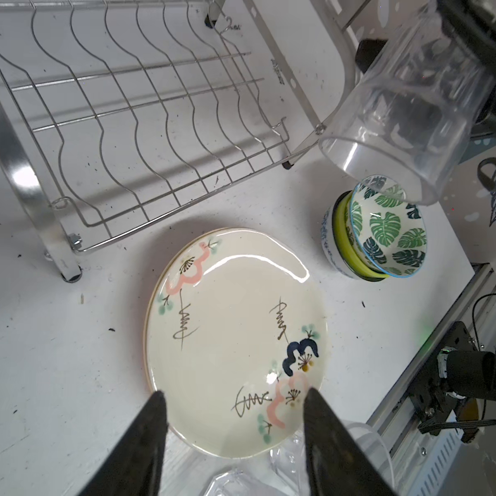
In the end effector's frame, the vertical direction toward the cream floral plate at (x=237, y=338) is down.
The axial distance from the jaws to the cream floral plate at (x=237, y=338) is 15 cm.
